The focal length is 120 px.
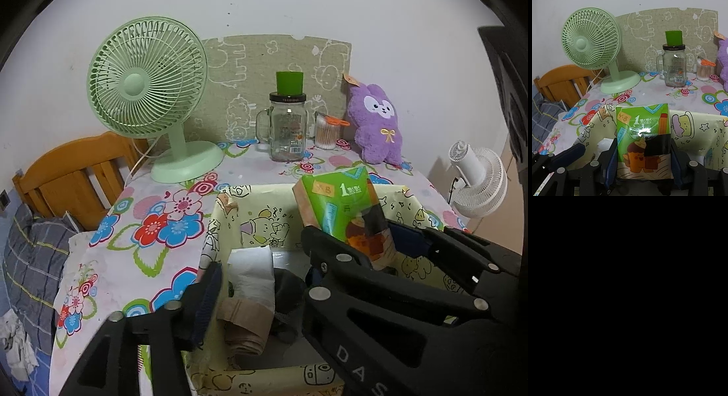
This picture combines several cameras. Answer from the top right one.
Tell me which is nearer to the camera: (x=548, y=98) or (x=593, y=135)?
(x=593, y=135)

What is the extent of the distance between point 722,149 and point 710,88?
0.290m

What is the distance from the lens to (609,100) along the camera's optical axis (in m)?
0.389

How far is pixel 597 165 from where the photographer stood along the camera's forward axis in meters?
0.071

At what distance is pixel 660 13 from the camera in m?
0.353

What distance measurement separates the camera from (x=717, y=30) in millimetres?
293

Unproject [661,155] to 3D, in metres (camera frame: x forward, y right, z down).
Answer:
(0.086, 0.026, 0.048)

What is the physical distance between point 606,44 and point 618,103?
179 mm

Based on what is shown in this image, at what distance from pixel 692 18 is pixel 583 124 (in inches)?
20.64

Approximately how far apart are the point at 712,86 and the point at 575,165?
0.427 m

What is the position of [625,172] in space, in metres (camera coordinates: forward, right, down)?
(0.087, -0.005, 0.065)

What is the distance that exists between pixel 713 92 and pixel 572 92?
84.6 cm

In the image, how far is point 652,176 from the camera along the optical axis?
0.266ft

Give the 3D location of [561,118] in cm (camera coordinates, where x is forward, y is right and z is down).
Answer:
(59.4, -41.0, 10.4)

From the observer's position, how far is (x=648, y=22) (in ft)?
1.288

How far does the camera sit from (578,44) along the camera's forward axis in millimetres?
289

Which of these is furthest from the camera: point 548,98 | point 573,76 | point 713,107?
point 548,98

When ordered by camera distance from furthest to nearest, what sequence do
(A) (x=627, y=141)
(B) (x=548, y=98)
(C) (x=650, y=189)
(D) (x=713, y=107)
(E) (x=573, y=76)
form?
(B) (x=548, y=98)
(E) (x=573, y=76)
(D) (x=713, y=107)
(C) (x=650, y=189)
(A) (x=627, y=141)

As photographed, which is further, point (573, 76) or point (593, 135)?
point (573, 76)

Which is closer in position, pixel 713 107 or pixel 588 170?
pixel 588 170

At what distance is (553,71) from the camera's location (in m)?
0.725

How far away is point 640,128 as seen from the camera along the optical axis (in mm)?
98

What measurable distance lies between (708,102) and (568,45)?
46.6 cm
